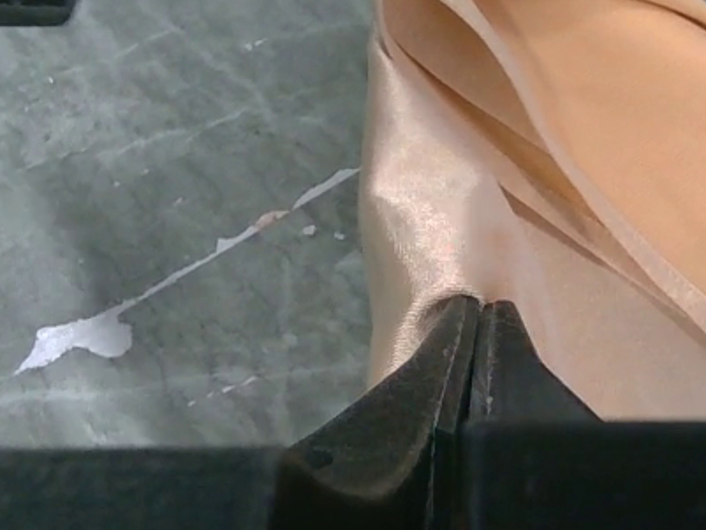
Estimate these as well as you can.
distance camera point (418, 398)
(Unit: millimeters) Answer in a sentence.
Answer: Along the camera's viewing axis, point (418, 398) is 96 mm out.
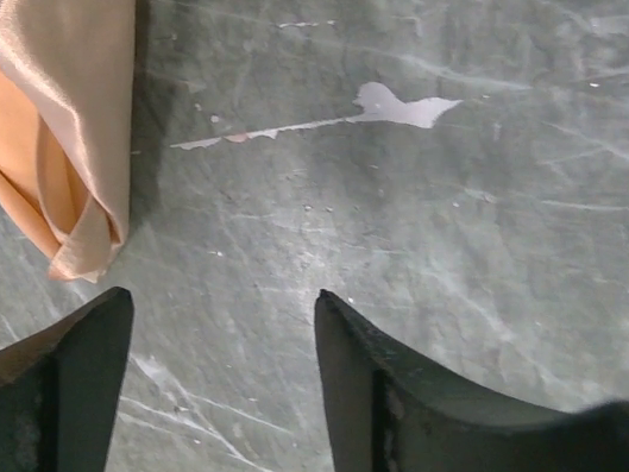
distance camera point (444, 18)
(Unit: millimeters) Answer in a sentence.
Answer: Along the camera's viewing axis, point (444, 18) is 171 mm out.
